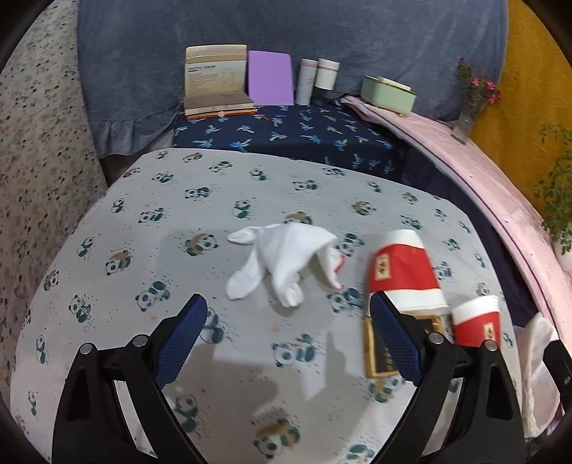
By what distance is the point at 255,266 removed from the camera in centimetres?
20.4

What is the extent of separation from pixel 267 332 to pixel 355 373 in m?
0.083

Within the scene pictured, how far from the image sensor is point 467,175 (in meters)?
0.393

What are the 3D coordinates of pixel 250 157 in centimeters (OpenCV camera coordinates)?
(-6.3, -12.7, 35.7)

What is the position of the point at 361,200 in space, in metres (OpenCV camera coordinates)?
(0.109, -0.045, 0.308)

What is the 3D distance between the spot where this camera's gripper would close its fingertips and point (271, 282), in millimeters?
74

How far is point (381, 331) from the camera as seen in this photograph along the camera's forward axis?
92mm

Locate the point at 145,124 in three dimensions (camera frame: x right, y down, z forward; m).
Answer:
(-0.475, -0.360, 0.561)

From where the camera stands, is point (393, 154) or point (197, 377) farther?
point (393, 154)

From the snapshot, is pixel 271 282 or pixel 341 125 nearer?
pixel 271 282

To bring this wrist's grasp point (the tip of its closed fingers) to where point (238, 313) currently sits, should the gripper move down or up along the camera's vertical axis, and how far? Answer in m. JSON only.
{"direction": "down", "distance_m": 0.035}

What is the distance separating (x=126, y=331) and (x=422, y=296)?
269 millimetres

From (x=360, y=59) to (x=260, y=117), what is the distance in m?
0.519

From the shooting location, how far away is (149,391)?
0.042 m

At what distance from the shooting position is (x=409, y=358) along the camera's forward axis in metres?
0.063

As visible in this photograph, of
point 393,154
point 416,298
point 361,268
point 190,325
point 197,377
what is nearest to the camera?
point 190,325

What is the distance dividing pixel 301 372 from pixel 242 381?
0.046 m

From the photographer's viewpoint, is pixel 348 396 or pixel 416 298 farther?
pixel 416 298

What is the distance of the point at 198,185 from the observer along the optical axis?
29.0 cm

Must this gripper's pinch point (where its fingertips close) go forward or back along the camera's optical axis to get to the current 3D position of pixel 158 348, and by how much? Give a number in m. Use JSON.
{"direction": "back", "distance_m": 0.067}

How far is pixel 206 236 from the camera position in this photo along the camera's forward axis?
0.754 feet

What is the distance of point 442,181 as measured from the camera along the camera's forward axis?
560 millimetres

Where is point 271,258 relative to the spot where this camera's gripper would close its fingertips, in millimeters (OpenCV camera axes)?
(-11, -14, 40)

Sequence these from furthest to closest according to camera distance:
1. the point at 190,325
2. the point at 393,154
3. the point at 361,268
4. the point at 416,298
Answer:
the point at 393,154
the point at 361,268
the point at 416,298
the point at 190,325

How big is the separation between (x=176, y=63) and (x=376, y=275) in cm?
77.9

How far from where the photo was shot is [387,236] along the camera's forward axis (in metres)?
0.210

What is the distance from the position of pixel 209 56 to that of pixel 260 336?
0.762 metres
